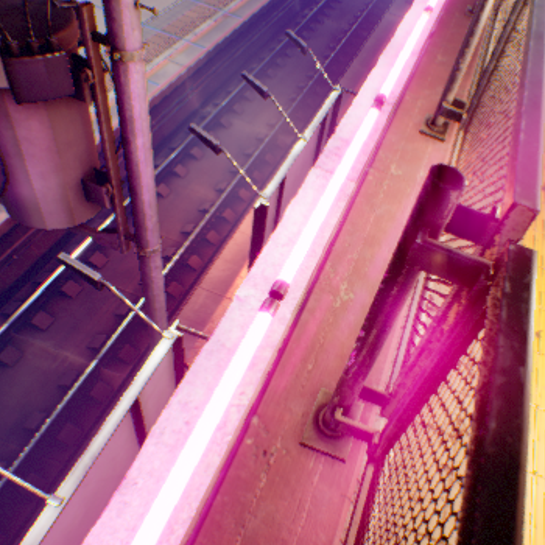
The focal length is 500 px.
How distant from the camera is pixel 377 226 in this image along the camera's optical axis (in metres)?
2.85

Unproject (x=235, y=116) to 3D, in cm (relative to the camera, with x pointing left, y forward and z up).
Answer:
(113, 1799, 543)

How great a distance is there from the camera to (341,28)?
937 inches

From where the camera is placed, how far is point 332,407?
1.86m

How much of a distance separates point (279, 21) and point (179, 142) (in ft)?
33.0

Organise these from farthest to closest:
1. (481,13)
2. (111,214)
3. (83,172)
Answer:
(111,214) → (83,172) → (481,13)

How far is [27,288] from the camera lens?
1242cm

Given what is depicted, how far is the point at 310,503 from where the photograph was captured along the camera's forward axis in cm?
183

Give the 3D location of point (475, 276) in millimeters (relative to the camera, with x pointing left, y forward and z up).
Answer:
(-469, 1086, -10)

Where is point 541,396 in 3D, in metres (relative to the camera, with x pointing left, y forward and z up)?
(-1.97, 3.37, -0.91)

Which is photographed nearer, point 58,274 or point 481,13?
point 481,13

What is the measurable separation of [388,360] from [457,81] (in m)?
2.10

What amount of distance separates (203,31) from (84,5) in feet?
56.4

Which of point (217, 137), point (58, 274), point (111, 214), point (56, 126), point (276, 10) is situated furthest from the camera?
point (276, 10)

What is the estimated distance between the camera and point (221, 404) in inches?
90.4

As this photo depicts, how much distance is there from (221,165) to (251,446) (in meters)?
14.8

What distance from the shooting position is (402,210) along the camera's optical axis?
2968mm

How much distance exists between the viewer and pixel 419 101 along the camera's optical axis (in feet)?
12.6

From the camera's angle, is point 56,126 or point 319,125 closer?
point 56,126

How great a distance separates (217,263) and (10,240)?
15.4 ft

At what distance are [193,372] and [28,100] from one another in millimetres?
2067

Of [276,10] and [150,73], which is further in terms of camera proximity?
[276,10]

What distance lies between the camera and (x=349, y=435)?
1842 millimetres
